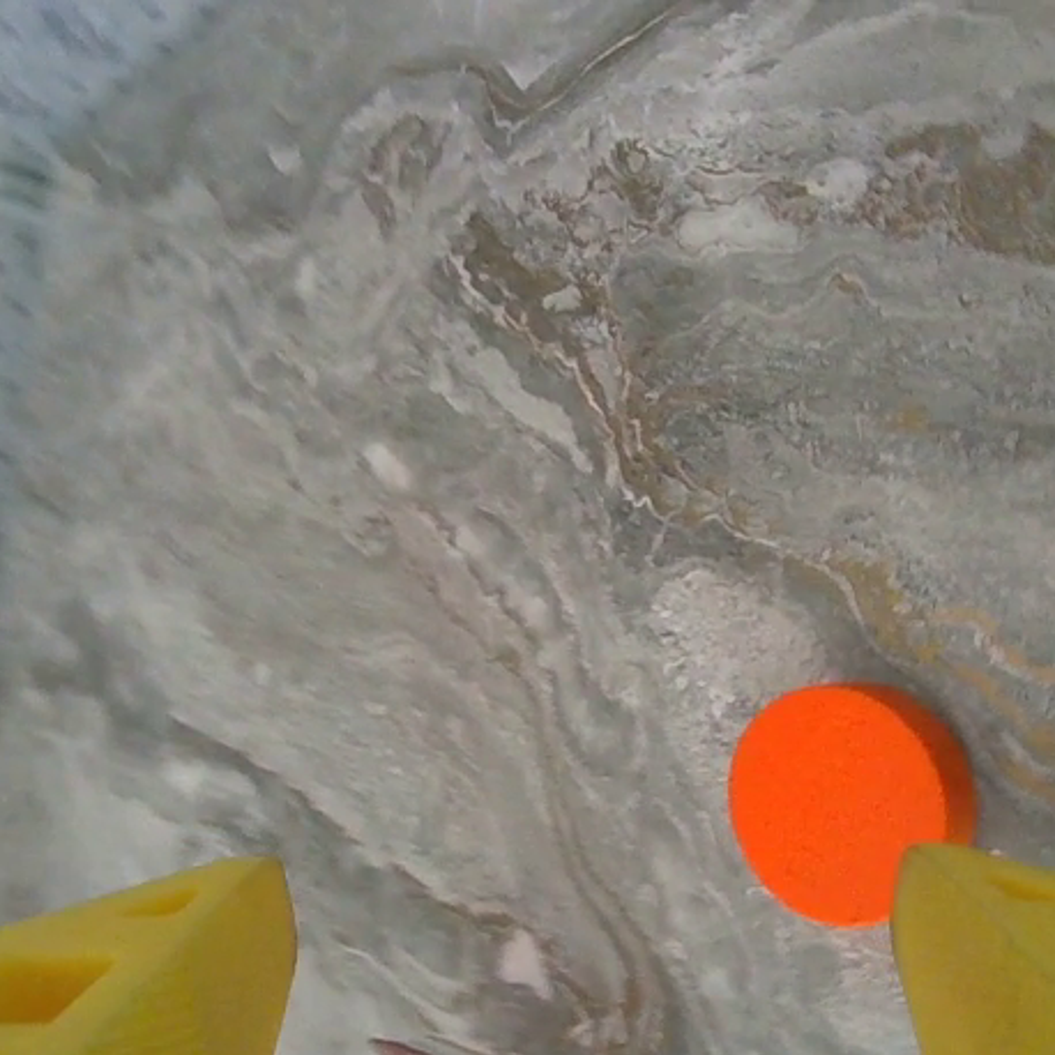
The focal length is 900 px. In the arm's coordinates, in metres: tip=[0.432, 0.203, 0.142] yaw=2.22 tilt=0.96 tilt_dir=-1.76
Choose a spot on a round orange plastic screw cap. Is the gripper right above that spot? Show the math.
Round orange plastic screw cap: at (848, 777)
Where the gripper would land: (1025, 814)
Offset right in the image ≈ -0.028 m
Offset up in the image ≈ 0.008 m
Image right, in the arm's axes = (cos(yaw), sin(yaw)) = (cos(2.22), sin(2.22)) = (-0.605, 0.797)
Image up, in the arm's axes = (-sin(yaw), cos(yaw)) = (-0.797, -0.605)
Move = offset right × image right + offset up × image up = -0.028 × (-0.605, 0.797) + 0.008 × (-0.797, -0.605) = (0.011, -0.027) m
Target = tip + move = (0.432, 0.203) + (0.011, -0.027) = (0.443, 0.176) m
Length of the move = √(0.011² + (-0.027)²) = 0.029 m
Lined up (within 0.02 m)? 0.029 ≥ 0.02, so no
